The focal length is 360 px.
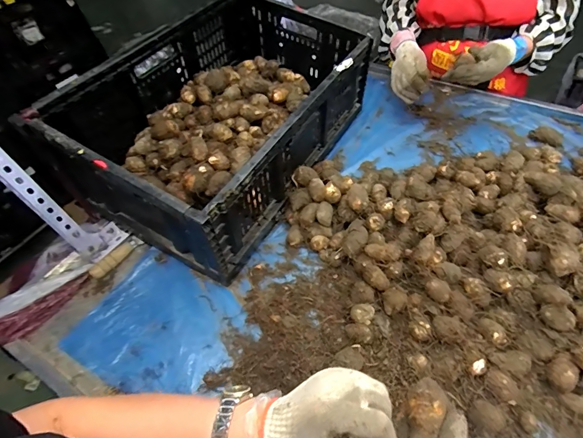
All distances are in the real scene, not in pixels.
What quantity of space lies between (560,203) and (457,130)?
312mm

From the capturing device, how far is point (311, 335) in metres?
0.60

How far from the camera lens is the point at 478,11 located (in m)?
0.80

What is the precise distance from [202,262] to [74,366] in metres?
0.26

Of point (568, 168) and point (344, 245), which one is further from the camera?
point (568, 168)

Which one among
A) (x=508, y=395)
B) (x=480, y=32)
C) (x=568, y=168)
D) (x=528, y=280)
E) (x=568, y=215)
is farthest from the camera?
(x=480, y=32)

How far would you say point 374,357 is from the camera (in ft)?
1.86

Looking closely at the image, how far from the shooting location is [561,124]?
834mm

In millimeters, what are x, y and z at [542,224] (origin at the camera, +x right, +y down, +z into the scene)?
(452, 9, 599)

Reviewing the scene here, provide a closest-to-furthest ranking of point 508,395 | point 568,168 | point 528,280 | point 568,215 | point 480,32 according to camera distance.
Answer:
point 508,395
point 528,280
point 568,215
point 568,168
point 480,32

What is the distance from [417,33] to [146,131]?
0.74m

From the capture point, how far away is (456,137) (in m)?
0.86

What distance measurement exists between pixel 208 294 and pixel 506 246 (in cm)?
54.2

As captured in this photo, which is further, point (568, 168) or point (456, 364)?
point (568, 168)

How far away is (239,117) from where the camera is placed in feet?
2.69

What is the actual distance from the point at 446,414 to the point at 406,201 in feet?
1.32

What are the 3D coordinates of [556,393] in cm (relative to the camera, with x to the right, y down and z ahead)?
(38.8, 25.5, 49.0)

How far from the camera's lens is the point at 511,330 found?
547mm

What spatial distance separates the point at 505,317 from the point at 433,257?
0.15 metres

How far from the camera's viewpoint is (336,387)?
12.28 inches

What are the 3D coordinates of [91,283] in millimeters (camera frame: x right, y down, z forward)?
(-384, 124, 735)

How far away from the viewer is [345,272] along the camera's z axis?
2.198 feet

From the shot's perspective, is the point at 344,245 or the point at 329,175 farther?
the point at 329,175
